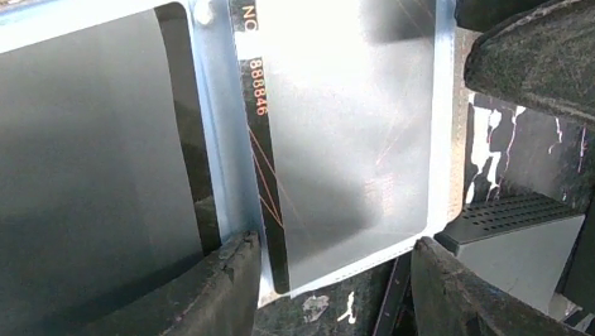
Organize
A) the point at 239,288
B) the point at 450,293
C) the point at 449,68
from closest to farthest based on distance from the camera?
1. the point at 450,293
2. the point at 239,288
3. the point at 449,68

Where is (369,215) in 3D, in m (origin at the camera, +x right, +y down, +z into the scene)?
(0.021, 0.014, 0.158)

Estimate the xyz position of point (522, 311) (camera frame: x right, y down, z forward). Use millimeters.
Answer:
(38, 24, 88)

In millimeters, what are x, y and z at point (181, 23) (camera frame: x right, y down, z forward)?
(-23, -28, 110)

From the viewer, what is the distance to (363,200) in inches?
6.08

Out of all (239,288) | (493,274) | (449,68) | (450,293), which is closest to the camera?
(450,293)

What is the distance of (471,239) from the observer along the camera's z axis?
18.4 cm

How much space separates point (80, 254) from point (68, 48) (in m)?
0.041

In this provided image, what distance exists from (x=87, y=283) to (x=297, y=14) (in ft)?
0.237

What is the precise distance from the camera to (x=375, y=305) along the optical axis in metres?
0.208

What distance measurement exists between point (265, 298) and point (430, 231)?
58 millimetres

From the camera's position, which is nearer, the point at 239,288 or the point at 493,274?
the point at 239,288

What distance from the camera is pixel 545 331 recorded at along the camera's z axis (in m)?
0.077

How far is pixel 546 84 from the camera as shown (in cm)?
11.4

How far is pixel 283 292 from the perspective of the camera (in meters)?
0.154

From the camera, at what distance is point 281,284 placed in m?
0.152

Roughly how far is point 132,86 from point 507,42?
0.250 ft

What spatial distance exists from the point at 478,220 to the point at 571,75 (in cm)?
10.0

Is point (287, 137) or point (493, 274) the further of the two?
point (493, 274)

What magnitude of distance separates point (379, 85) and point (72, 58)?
72 mm

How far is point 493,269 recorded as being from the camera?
0.202m

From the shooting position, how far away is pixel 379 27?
133mm

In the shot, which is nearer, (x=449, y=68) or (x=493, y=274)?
(x=449, y=68)
